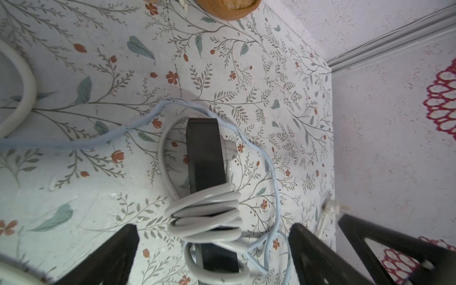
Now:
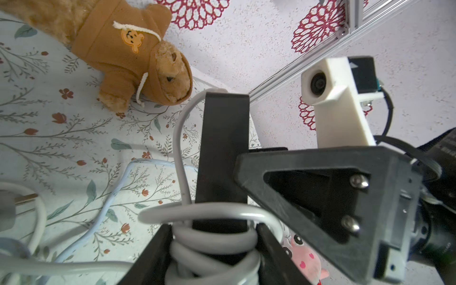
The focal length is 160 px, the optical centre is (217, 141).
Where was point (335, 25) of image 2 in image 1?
out of view
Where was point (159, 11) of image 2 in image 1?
out of view
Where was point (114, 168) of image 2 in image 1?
[123, 74]
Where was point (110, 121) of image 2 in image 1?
[135, 12]
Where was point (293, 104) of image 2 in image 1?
[417, 83]
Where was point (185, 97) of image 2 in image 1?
[249, 8]
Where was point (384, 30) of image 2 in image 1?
out of view
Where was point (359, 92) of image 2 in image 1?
out of view
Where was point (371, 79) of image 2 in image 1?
moved
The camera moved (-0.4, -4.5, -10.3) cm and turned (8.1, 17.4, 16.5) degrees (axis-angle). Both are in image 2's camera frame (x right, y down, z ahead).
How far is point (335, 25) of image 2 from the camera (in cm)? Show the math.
Same point in image 1: out of view, so can't triangulate
Depth by eye ≈ 50.9 cm
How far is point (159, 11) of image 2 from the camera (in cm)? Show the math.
Same point in image 1: out of view, so can't triangulate
Depth by eye ≈ 30.6 cm
